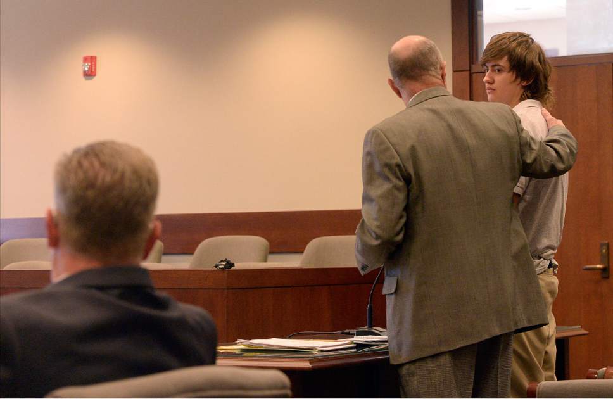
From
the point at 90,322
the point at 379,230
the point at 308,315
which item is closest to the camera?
the point at 90,322

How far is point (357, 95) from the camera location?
12.4m

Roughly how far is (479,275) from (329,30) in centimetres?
862

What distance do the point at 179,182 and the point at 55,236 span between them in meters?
11.2

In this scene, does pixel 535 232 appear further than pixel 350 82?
No

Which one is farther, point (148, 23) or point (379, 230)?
point (148, 23)

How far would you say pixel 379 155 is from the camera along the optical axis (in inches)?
165

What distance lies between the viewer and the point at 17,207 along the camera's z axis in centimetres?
1443

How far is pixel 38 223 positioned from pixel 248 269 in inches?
299

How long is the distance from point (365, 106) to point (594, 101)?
2.37 m

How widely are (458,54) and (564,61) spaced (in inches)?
45.6

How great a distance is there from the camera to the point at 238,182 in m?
13.0

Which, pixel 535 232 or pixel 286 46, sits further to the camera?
pixel 286 46

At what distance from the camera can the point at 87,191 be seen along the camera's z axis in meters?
2.10

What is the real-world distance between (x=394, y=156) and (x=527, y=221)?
0.84m

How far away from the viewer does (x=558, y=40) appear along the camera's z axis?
1084cm

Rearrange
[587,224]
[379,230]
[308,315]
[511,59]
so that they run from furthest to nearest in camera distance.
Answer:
[587,224], [308,315], [511,59], [379,230]

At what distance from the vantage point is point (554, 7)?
10.9m

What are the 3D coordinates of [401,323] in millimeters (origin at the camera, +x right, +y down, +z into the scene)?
(253, 331, 4184)

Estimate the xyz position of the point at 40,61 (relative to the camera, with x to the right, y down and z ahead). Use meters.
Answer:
(-2.44, -1.26, 14.44)

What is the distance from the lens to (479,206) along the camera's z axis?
166 inches

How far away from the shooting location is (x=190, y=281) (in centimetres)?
666

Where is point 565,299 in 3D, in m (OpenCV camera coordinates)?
(1.72, 0.66, 10.45)
